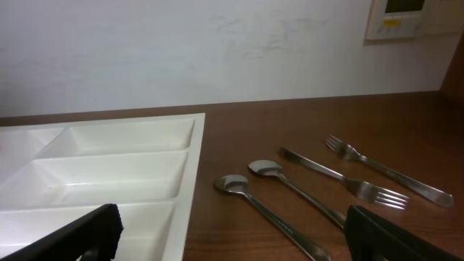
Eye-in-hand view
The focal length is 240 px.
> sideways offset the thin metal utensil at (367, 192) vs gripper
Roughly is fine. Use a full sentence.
The left/right displacement of the thin metal utensil at (367, 192) relative to the tool tip is 0.19 m to the right.
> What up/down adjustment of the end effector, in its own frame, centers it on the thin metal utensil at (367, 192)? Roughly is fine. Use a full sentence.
The up/down move of the end effector in its own frame that lines it up with the thin metal utensil at (367, 192) is 0.14 m down.
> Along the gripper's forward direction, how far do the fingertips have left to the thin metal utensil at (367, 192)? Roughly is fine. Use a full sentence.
The forward distance from the fingertips along the tool axis to the thin metal utensil at (367, 192) is 0.18 m.
